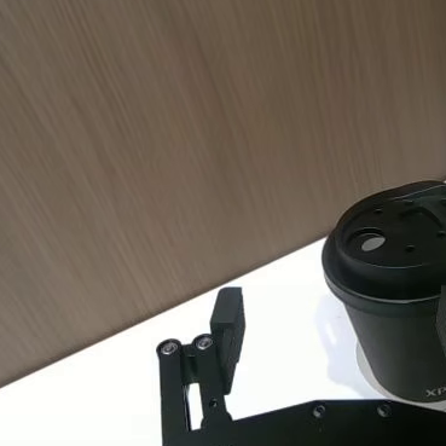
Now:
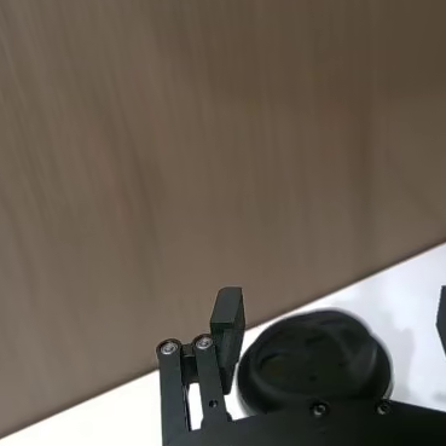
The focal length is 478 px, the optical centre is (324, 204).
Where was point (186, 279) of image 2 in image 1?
[266, 181]
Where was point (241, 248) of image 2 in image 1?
[320, 145]
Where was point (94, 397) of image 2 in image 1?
[188, 300]
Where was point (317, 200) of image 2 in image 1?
[400, 88]
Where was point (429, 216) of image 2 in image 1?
out of view
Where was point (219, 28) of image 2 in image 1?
out of view
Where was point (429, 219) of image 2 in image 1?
out of view
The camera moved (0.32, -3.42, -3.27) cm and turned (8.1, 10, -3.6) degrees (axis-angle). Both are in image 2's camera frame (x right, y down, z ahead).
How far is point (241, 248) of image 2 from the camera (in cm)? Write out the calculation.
Same point in image 1: (320, 145)
Lens distortion: small
Without the rotation = (320, 145) rotated by (-8.1, -10, 3.6) degrees = (237, 210)
Shift in y = 210 − 248 = -38 px
Pixels from centre = 210 − 204 = 6 px
Depth = (focal length × move down − pixels from centre × move ahead) ÷ shift = (478 × (-3.42) − 6 × (-3.27)) ÷ (-38) = (-1634.76 − (-19.62)) ÷ (-38) = -1615.14 ÷ (-38) = 42.5 cm
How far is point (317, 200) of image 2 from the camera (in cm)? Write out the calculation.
Same point in image 1: (400, 88)
Lens distortion: small
Without the rotation = (400, 88) rotated by (-8.1, -10, 3.6) degrees = (320, 161)
Shift in y = 161 − 200 = -39 px
Pixels from centre = 161 − 204 = -43 px
Depth = (focal length × move down − pixels from centre × move ahead) ÷ shift = (478 × (-3.42) − (-43) × (-3.27)) ÷ (-39) = (-1634.76 − 140.61) ÷ (-39) = -1775.37 ÷ (-39) = 45.5 cm
